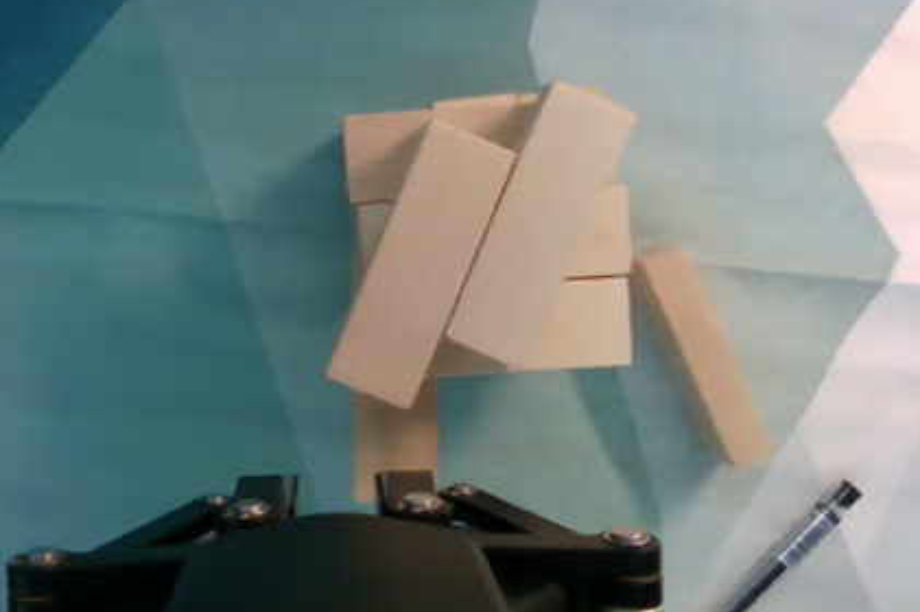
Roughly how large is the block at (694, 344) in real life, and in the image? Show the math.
Real size ≈ 7.7 cm
Edge pixels: (651, 252), (750, 461)
Size in pixels = √((750 - 651)² + (461 - 252)²) = 231 px
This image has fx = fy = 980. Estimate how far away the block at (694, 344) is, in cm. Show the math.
Depth = focal length · real size / size in pixels = 980 · 7.7 / 231 = 32.7 cm
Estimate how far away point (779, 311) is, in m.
0.353
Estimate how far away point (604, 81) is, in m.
0.349
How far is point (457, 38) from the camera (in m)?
0.348
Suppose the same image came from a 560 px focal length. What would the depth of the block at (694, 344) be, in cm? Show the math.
Depth = focal length · real size / size in pixels = 560 · 7.7 / 231 = 18.7 cm
